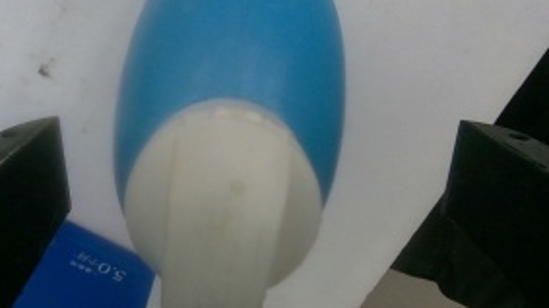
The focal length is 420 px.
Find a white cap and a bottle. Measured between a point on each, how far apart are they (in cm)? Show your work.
White cap: at (224, 198), depth ≈ 6.3 cm
Bottle: at (231, 107), depth ≈ 7.1 cm
Gap across the image ≈ 1.4 cm
Depth gap = 7.1 − 6.3 = 0.8 cm
Total distance = √(gap across the image² + depth gap²) = √(1.4² + 0.8²) = 1.6 cm
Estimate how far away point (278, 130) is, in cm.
6.8
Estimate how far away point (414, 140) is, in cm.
25.9
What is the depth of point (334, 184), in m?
0.269
